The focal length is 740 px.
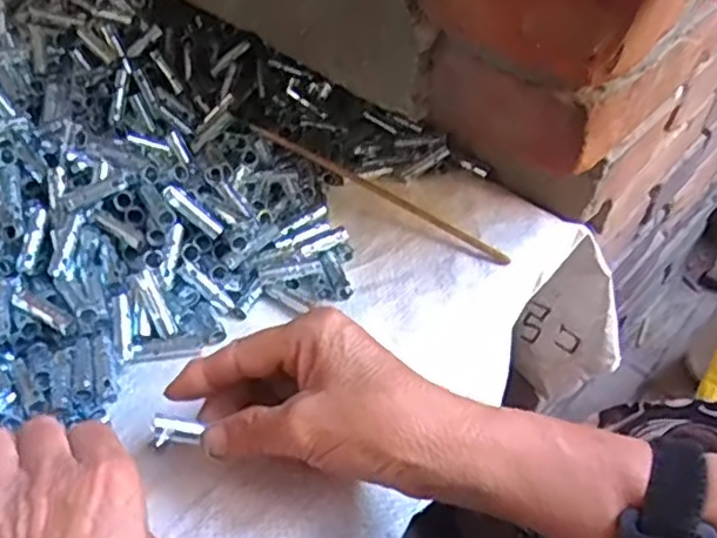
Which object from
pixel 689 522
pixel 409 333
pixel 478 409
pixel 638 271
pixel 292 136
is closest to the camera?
pixel 689 522

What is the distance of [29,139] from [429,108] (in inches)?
10.19

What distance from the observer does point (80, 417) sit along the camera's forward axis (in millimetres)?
391

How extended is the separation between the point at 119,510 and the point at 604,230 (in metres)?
0.430

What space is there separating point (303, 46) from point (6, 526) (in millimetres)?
340

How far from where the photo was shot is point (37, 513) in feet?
0.932

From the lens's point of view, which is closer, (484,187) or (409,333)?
(409,333)

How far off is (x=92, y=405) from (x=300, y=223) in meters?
0.170

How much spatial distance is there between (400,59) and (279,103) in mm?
159

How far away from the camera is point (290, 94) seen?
0.577 metres

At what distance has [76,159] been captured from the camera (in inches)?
18.28

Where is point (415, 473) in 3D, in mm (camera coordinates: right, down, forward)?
(23, 84, 302)

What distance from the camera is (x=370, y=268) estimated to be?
18.65 inches

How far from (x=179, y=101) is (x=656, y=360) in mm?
677

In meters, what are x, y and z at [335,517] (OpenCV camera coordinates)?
(-0.011, 0.123, 0.365)

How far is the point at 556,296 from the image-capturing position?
62.1 centimetres

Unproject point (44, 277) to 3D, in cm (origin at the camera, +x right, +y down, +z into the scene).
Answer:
(-18.7, 0.5, 43.9)

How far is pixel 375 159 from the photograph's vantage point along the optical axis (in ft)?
1.800

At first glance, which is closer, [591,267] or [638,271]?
[591,267]

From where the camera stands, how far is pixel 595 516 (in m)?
0.292

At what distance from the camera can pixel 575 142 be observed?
1.381 ft

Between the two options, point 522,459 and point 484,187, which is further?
point 484,187

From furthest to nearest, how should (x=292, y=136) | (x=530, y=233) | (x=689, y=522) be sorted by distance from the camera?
(x=292, y=136), (x=530, y=233), (x=689, y=522)
